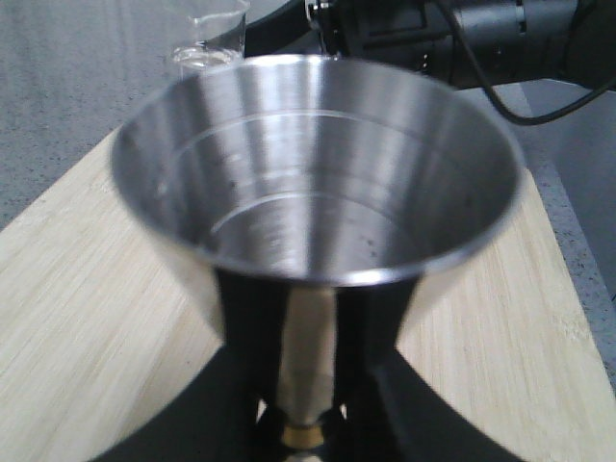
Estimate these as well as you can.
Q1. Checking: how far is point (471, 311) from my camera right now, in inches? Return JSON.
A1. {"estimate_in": 8.7}

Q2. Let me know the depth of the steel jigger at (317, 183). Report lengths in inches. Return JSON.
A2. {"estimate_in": 4.5}

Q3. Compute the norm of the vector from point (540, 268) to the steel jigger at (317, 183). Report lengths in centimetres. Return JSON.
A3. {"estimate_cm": 18.5}

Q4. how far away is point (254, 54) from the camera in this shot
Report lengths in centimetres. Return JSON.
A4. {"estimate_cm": 29.4}

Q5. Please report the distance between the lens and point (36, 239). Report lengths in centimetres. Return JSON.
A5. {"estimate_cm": 22.3}

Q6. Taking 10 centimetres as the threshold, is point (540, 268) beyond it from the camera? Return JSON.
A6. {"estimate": true}

